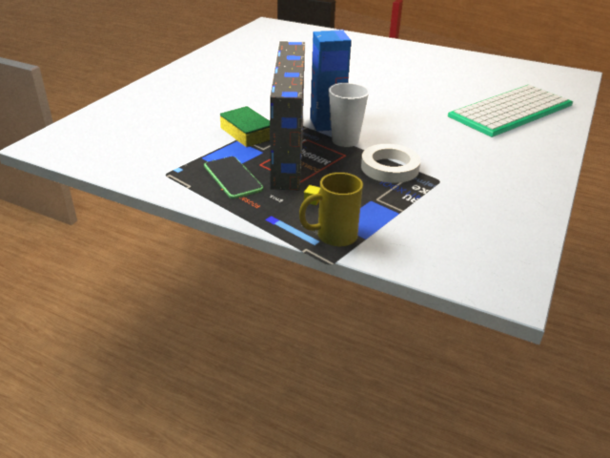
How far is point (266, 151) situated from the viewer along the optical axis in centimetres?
121.8

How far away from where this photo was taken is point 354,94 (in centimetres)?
123.9

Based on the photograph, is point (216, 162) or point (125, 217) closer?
point (216, 162)

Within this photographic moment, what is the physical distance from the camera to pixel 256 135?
1.226 meters

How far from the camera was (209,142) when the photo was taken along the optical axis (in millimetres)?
1244

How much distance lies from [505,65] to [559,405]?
0.954 m

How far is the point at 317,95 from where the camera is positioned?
1.248m

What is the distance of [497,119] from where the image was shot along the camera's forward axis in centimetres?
132.9

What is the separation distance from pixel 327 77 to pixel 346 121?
0.358ft

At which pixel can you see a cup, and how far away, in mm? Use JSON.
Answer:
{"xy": [347, 113], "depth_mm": 1187}

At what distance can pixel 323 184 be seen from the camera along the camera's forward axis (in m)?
0.943

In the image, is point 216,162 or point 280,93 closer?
point 280,93

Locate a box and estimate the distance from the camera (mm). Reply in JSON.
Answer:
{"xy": [287, 115], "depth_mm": 1007}

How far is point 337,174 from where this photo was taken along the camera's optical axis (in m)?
0.952

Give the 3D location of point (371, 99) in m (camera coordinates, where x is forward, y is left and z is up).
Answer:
(1.448, -0.164, 0.321)

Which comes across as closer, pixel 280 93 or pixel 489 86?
pixel 280 93

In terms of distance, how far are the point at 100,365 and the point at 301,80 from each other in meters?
1.076

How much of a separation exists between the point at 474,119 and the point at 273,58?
0.636 m

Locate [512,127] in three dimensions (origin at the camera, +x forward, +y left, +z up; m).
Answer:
(1.321, -0.466, 0.229)

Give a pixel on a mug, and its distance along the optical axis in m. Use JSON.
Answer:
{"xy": [336, 209], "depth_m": 0.916}
